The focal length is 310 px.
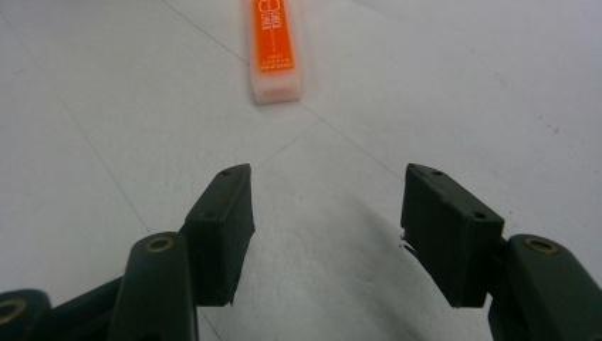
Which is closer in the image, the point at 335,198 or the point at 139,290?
the point at 139,290

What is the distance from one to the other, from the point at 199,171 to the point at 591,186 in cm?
16.8

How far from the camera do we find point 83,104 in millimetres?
171

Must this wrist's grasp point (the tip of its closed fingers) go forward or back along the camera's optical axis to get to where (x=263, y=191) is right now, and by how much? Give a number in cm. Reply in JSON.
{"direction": "forward", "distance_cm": 2.2}

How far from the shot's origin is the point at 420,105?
15.5 centimetres

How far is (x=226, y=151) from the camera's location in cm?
14.7

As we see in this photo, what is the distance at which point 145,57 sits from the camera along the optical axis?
190mm

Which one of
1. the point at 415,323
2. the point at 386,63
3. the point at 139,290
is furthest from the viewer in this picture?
the point at 386,63

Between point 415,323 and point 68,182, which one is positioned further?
point 68,182

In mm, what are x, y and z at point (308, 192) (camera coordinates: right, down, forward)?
(4, 10, 133)

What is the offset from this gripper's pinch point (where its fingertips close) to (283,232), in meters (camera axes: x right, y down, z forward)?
(-0.016, 0.018, 0.012)

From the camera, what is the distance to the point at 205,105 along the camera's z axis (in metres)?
0.16

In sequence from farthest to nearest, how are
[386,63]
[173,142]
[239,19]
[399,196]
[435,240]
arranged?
[239,19], [386,63], [173,142], [399,196], [435,240]

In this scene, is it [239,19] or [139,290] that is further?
[239,19]

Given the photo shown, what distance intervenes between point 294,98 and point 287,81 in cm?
1.0

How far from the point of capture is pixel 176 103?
167mm

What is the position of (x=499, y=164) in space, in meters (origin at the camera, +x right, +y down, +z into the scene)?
(0.087, -0.003, 0.135)

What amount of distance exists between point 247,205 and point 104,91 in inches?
5.50

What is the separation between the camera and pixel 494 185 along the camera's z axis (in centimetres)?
12.9

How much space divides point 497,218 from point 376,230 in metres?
0.06

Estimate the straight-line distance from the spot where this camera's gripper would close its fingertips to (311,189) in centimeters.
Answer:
2.2

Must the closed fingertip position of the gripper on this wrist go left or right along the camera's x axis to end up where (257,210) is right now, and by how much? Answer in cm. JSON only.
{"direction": "left", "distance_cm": 2.7}

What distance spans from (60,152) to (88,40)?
0.09 metres

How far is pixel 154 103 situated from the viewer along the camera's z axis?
0.17 m

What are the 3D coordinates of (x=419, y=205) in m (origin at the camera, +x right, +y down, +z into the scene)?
(0.033, 0.010, 0.086)

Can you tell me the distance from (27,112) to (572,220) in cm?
26.8

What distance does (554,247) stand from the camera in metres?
0.06
